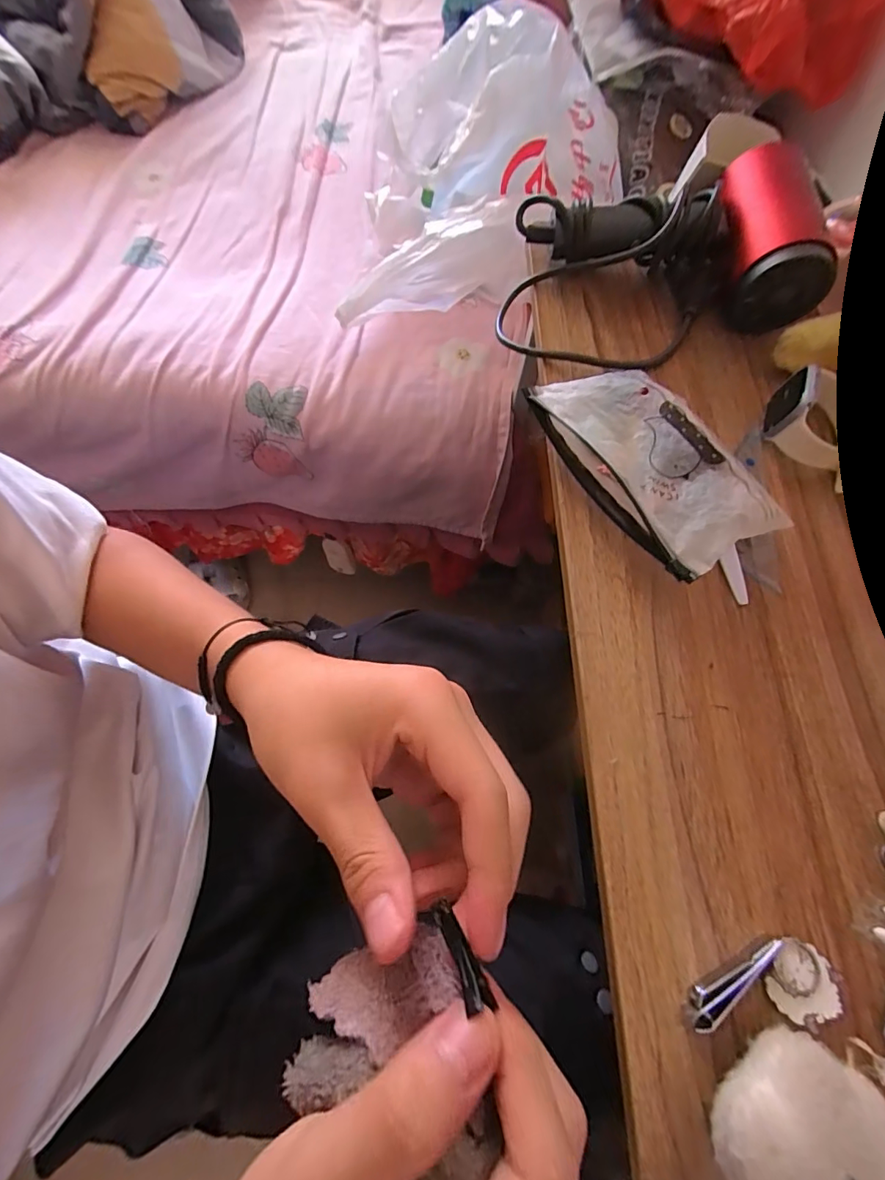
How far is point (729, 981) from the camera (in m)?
0.22
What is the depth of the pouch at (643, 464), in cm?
32.5
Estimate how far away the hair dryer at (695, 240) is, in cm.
37.1
